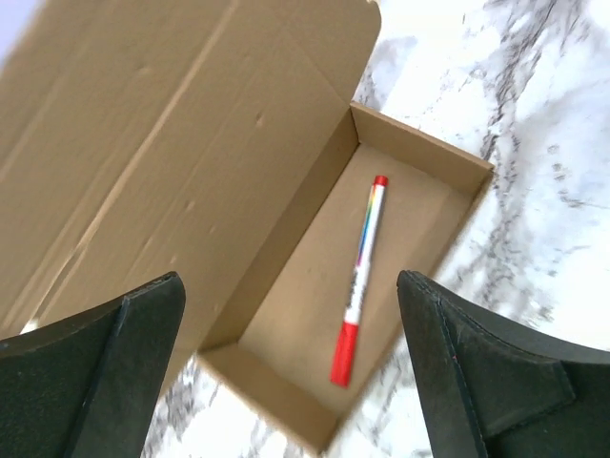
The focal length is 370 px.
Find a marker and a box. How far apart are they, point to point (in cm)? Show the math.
Marker: at (346, 343), depth ~ 23.3 cm
Box: at (187, 137), depth ~ 16.4 cm
Difference across the image ~ 13.5 cm
Depth difference = 23.3 - 16.4 = 6.9 cm
Distance = sqrt(difference across the image**2 + depth difference**2) = sqrt(13.5**2 + 6.9**2) = 15.2 cm
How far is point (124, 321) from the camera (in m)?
0.100
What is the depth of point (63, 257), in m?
0.150
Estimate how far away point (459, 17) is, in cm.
26.9
